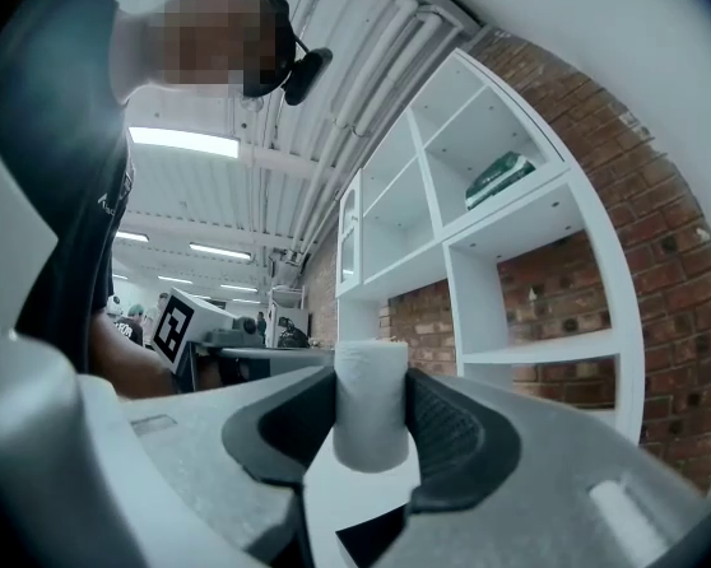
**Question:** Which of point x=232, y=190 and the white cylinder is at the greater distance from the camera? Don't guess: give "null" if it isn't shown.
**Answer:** Point x=232, y=190.

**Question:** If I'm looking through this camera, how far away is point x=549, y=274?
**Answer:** 38.9 cm.

